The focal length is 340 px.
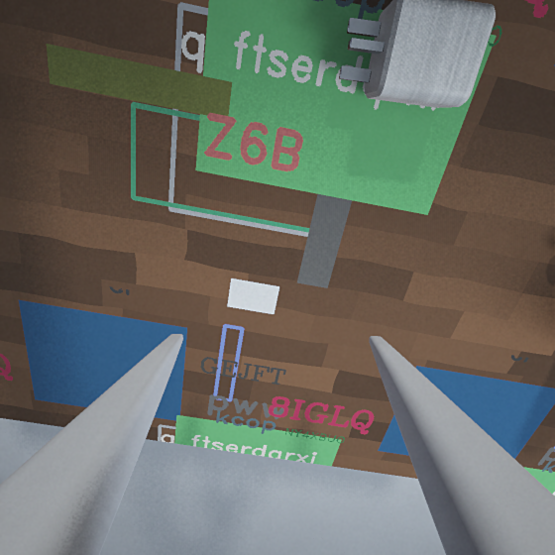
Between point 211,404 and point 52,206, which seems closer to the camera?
point 52,206

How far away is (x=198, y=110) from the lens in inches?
8.48

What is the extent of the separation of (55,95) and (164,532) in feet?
5.992

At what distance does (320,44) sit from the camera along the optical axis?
0.199 meters

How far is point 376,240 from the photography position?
0.250 m

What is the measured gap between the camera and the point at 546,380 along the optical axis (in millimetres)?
301

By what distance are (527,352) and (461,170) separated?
0.172 metres

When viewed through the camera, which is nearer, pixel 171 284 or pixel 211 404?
pixel 171 284

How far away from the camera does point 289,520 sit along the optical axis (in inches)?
57.03

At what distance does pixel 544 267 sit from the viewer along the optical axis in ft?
0.838

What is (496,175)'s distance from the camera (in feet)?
0.749

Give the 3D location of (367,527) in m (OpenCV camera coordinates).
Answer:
(0.382, 1.065, 1.457)

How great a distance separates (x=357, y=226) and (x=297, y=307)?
0.079 metres

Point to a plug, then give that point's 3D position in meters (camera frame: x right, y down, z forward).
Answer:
(422, 51), at (0.070, -0.109, 0.164)

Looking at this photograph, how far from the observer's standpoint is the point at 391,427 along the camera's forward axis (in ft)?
1.085

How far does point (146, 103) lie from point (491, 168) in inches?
8.93

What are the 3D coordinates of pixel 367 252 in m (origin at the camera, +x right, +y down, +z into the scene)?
(0.066, -0.019, 0.254)

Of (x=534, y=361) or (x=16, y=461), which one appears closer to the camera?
(x=534, y=361)
